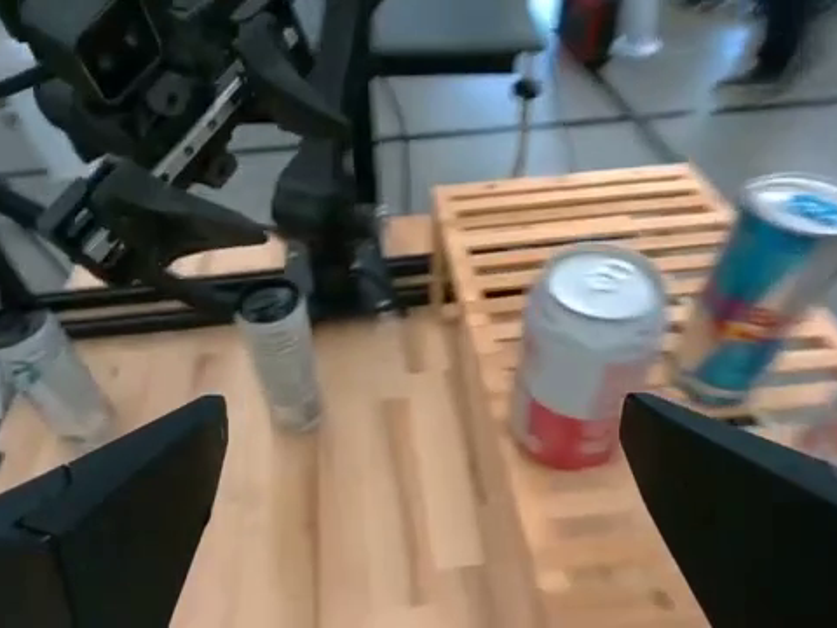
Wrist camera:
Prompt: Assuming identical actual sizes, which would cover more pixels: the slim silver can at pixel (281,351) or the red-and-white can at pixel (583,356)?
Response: the red-and-white can

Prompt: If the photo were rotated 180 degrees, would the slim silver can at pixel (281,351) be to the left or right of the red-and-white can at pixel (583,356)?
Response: right

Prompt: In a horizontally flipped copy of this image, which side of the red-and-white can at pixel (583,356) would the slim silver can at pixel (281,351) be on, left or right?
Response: right

